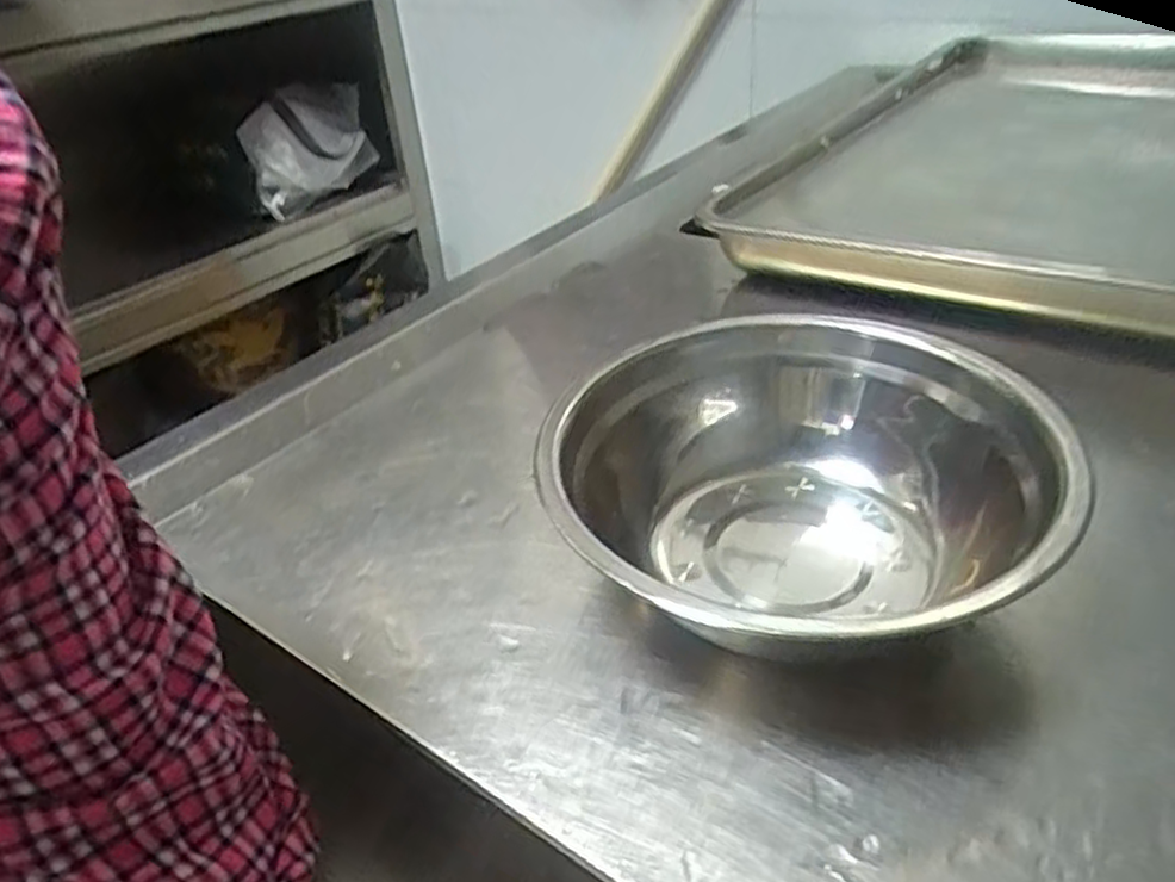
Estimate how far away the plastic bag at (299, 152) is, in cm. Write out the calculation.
Endpoints: (255, 193), (379, 152)
Actual span ~ 22.2 cm
Span in the image = sqrt((379 - 255)**2 + (193 - 152)**2) = 131 px
Focal length ~ 850 px
Distance = focal length * actual span / span in the image = 850 * 22.2 / 131 = 144.0 cm
